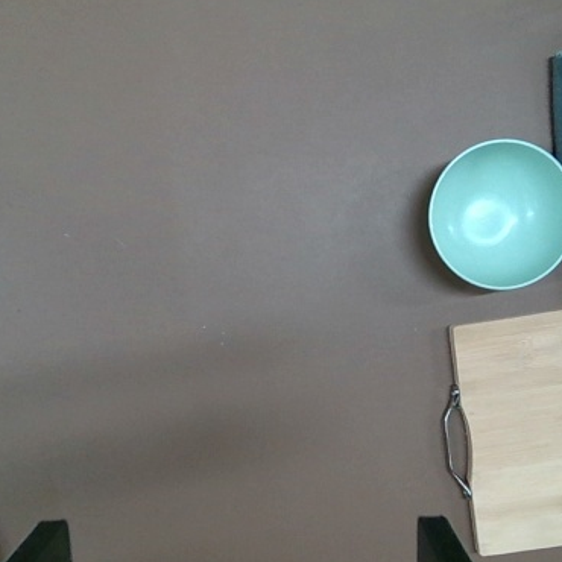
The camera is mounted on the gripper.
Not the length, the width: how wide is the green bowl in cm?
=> about 13.3 cm
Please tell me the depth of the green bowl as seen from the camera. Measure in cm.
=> about 56.4 cm
